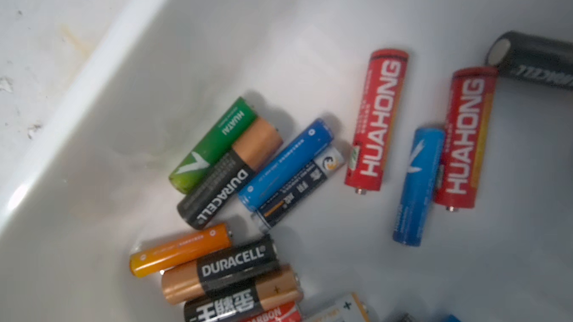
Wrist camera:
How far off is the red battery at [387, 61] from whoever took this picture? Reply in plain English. I'd estimate 10.9 centimetres.
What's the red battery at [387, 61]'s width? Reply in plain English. About 1.3 centimetres, judging by the image.
